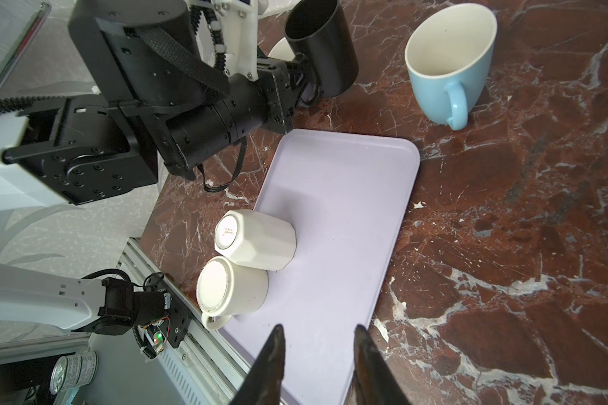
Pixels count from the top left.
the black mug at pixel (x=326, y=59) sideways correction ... 1 centimetre right
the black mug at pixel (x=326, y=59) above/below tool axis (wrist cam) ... 11 centimetres up
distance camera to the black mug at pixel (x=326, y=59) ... 30 centimetres
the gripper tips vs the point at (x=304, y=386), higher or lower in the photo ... higher
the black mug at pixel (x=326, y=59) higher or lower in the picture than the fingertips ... higher
